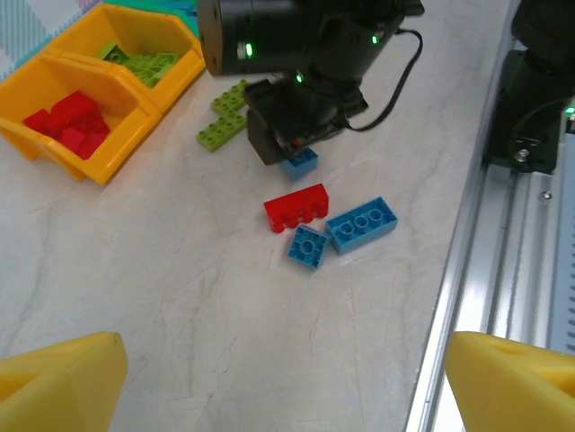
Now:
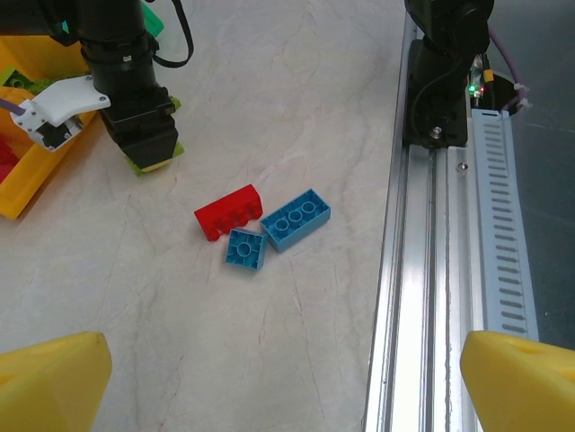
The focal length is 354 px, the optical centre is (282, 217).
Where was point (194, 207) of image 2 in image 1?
[263, 197]
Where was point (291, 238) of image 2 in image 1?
[354, 243]
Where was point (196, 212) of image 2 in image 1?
[265, 204]
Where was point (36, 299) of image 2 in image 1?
[112, 260]
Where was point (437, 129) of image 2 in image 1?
[524, 151]
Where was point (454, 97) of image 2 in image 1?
[548, 119]
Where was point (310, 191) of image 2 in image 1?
[379, 199]
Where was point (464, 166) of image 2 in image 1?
[548, 196]
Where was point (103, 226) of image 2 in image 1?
[177, 202]
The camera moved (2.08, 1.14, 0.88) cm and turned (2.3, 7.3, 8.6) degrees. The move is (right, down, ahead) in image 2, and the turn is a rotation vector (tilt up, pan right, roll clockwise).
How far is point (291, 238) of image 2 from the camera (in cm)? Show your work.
Same point in image 1: (354, 243)
Lens distortion: small
With the camera's turn undone = (354, 243) rotated by (-2.3, -7.3, -8.6) degrees = (312, 249)
Disparity in x = 312 − 291 = 21 px
Pixels from centre = 312 − 282 = 30 px
Depth = (focal length × move right − pixels from centre × move ahead) ÷ disparity = (354 × 2.08 − 30 × 0.88) ÷ 21 = (736.32 − 26.4) ÷ 21 = 709.92 ÷ 21 = 33.8 cm
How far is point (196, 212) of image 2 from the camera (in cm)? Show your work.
Same point in image 1: (265, 204)
Lens distortion: small
With the camera's turn undone = (265, 204) rotated by (-2.3, -7.3, -8.6) degrees = (219, 224)
Disparity in x = 219 − 196 = 23 px
Pixels from centre = 219 − 282 = -63 px
Depth = (focal length × move right − pixels from centre × move ahead) ÷ disparity = (354 × 2.08 − (-63) × 0.88) ÷ 23 = (736.32 − (-55.44)) ÷ 23 = 791.76 ÷ 23 = 34.4 cm
